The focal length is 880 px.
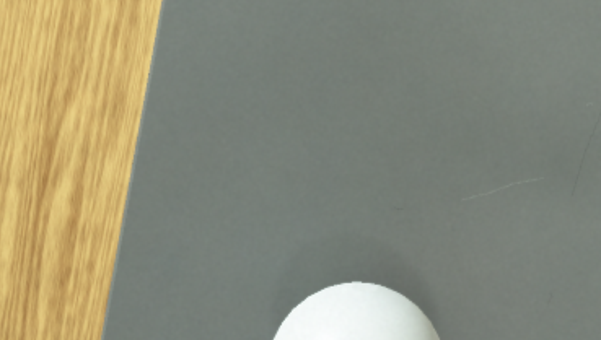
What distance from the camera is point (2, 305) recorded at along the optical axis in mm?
1328

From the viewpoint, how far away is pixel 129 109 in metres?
1.23

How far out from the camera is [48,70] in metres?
1.25

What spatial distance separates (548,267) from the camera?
26.4 cm

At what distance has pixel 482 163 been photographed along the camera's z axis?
0.27 metres

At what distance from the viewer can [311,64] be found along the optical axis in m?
0.27
